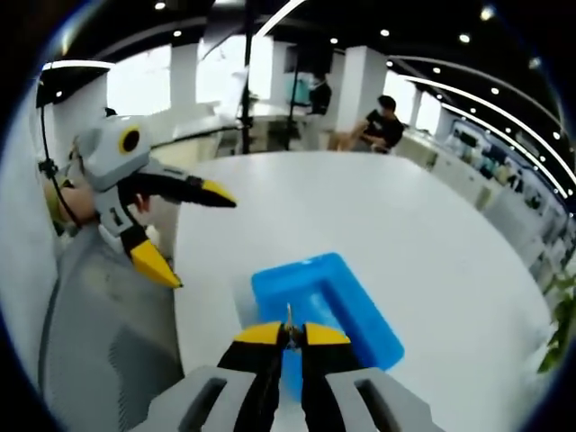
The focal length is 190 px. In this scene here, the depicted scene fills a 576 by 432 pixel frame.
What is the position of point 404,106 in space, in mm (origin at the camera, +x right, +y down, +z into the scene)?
(2882, -3145, 3442)

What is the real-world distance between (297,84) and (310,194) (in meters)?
1.583

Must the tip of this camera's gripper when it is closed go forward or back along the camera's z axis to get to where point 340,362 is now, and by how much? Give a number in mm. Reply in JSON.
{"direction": "back", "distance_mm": 65}

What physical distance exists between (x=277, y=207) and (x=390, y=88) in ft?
15.644

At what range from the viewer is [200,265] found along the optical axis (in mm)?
281

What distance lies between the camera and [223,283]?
0.264m

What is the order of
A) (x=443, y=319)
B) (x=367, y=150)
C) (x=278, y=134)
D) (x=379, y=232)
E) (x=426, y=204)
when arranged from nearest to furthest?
(x=443, y=319)
(x=379, y=232)
(x=426, y=204)
(x=367, y=150)
(x=278, y=134)

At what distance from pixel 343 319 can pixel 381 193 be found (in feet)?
1.435

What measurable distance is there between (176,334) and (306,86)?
1928 mm

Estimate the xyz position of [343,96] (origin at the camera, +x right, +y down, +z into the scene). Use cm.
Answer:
(103.4, -264.3, 299.1)

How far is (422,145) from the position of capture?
227.5 cm

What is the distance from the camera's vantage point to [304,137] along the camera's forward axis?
2.061 metres

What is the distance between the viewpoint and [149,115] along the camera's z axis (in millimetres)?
2469

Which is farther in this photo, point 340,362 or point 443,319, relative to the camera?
point 443,319

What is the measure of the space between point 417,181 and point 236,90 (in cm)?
84.7

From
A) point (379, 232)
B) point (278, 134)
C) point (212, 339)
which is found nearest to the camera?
point (212, 339)

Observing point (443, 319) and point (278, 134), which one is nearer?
point (443, 319)

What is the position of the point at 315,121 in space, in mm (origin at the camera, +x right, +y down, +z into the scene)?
(287, -1285, 1965)

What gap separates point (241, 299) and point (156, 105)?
13.663 ft

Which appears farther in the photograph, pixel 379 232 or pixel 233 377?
pixel 379 232

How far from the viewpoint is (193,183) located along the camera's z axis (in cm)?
18.9

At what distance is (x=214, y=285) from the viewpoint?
0.846 ft

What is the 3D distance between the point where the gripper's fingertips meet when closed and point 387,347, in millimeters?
135

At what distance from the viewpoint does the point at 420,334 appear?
0.211 m

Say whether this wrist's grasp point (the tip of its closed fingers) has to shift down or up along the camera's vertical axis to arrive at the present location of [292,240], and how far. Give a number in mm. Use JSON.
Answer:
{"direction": "up", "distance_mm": 43}

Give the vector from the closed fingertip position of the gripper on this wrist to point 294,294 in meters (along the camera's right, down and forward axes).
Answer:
(0.001, 0.029, 0.133)

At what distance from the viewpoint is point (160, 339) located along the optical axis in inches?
6.82
